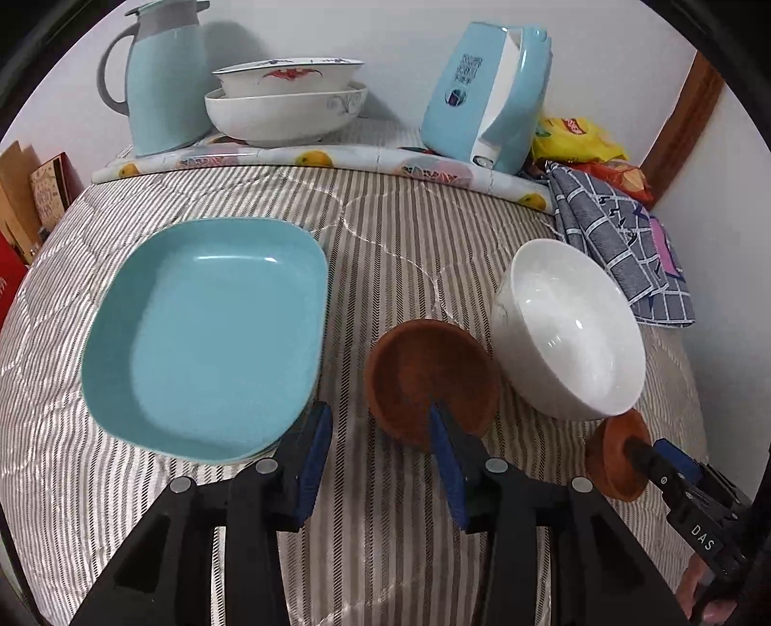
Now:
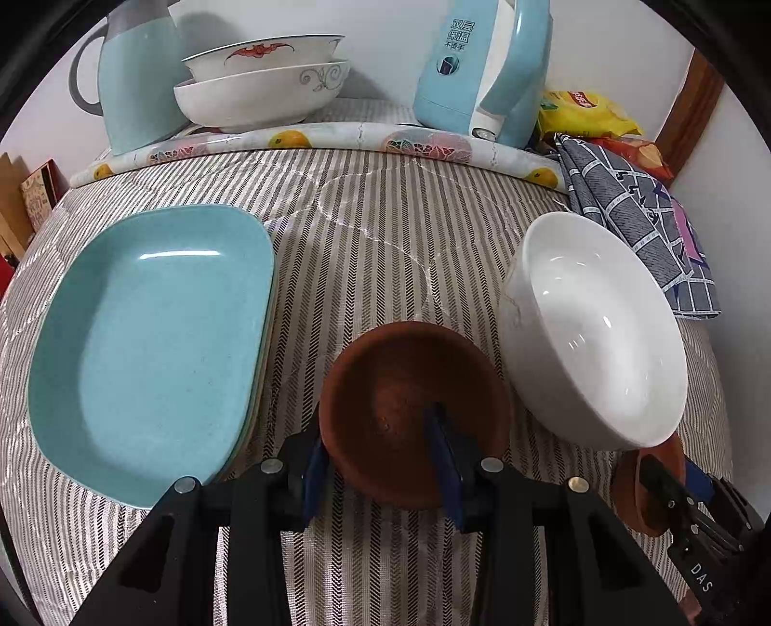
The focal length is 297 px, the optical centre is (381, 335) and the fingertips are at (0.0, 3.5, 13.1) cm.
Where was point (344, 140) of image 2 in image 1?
[364, 163]
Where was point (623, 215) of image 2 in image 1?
[600, 237]
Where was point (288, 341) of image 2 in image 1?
[328, 333]
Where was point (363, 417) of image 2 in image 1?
[390, 392]
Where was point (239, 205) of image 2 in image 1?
[275, 217]
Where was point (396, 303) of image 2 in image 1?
[411, 307]
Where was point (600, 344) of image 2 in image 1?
[573, 342]
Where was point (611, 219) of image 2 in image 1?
[590, 240]
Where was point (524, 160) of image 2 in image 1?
[517, 185]
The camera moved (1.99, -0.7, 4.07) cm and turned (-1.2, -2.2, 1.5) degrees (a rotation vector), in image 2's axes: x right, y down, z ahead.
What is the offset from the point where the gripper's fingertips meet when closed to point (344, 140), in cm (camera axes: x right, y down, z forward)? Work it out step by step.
In image 1: (364, 163)
Lens distortion: too large to triangulate
Estimated depth ≈ 21.7 cm
Right of the camera ≈ -3.2 cm
Down from the camera ≈ -16.9 cm
Offset = (right, down, depth) − fingertips = (-3.2, -16.9, 21.7) − (0.0, 3.5, 13.1) = (-3.2, -20.4, 8.6) cm
Between the fingers? no
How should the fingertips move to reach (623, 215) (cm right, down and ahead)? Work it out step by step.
In image 1: (600, 237)
Lens distortion: too large to triangulate
Estimated depth ≈ 17.4 cm
Right of the camera ≈ 20.7 cm
Down from the camera ≈ -10.2 cm
Offset = (right, down, depth) − fingertips = (20.7, -10.2, 17.4) − (0.0, 3.5, 13.1) = (20.7, -13.7, 4.3) cm
Between the fingers? no
